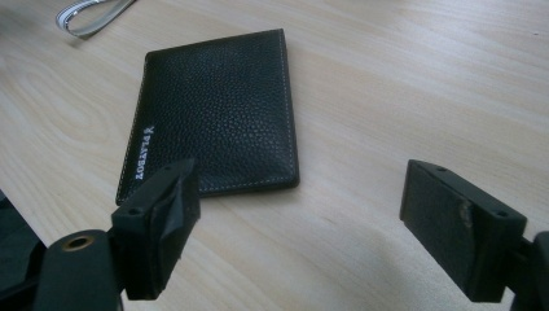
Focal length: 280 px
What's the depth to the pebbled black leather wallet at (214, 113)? 162mm.
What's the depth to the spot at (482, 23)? 187mm.
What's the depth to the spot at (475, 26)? 187mm.
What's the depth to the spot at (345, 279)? 123mm.
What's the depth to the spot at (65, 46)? 247mm.
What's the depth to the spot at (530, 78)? 161mm.
